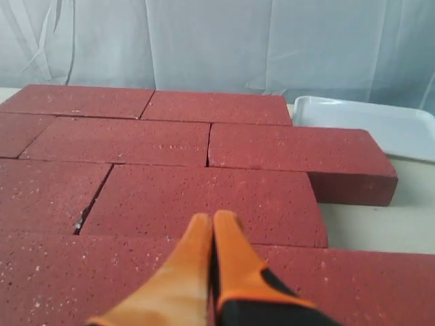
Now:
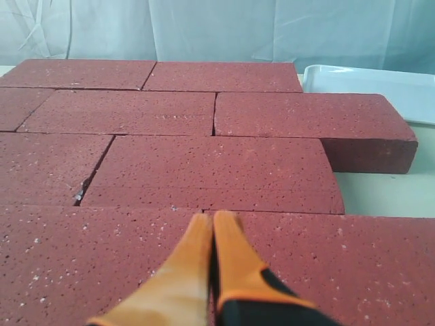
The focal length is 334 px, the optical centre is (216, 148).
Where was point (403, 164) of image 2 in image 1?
[384, 197]
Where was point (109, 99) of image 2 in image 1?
[108, 127]
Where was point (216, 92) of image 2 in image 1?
[211, 123]
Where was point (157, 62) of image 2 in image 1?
[155, 91]
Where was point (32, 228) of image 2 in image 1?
[34, 256]
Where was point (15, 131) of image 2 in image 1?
[18, 158]
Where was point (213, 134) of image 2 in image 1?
[207, 165]
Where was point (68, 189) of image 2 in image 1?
[68, 218]
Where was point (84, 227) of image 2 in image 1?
[83, 256]
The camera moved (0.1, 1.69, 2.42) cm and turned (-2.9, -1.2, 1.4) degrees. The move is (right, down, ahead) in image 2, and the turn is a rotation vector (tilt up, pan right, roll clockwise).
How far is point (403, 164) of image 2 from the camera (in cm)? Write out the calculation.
Same point in image 1: (384, 197)
Lens distortion: small
Without the rotation = (384, 197) rotated by (2.9, 1.2, -1.4) degrees = (393, 176)
Shift in y = 176 − 164 = 12 px
Pixels from centre = 176 − 148 = 28 px
Depth = (focal length × move down − pixels from centre × move ahead) / shift = (334 × 1.69 − 28 × 2.42) / 12 = (564.46 − 67.76) / 12 = 496.7 / 12 = 41.4 cm
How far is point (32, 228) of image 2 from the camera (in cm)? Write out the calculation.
Same point in image 1: (34, 256)
Lens distortion: small
Without the rotation = (34, 256) rotated by (2.9, 1.2, -1.4) degrees = (48, 241)
Shift in x = 48 − 32 = 16 px
Pixels from centre = 48 − 216 = -168 px
Depth = (focal length × move right − pixels from centre × move ahead) / shift = (334 × 0.1 − (-168) × 2.42) / 16 = (33.4 − (-406.56)) / 16 = 439.96 / 16 = 27.5 cm
